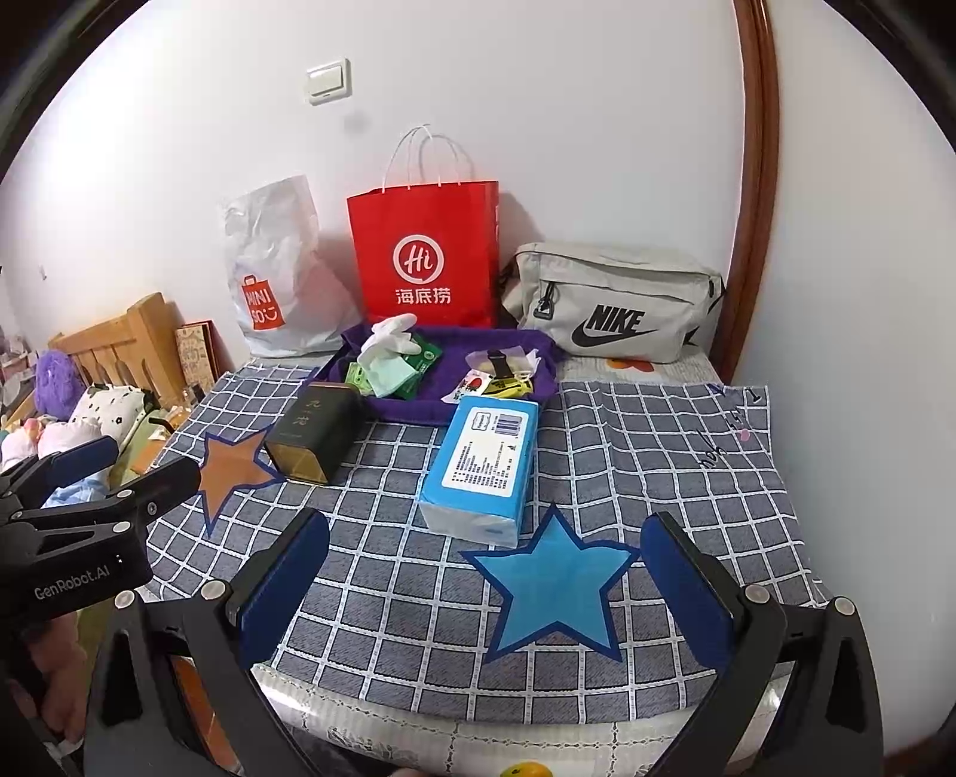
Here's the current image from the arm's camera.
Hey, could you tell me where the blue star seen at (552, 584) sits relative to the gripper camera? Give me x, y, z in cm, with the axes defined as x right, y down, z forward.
5.9, 15.7, 29.6
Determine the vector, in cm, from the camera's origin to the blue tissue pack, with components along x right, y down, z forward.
-0.8, 6.7, 32.7
